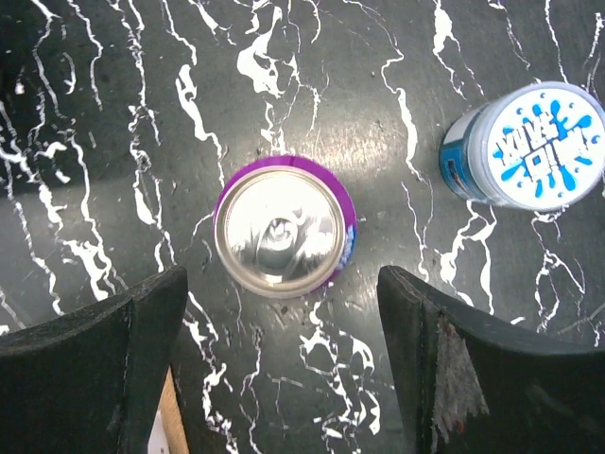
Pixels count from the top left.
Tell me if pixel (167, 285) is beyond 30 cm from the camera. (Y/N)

N.

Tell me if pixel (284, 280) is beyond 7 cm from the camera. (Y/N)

Y.

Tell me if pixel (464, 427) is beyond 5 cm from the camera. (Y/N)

Y.

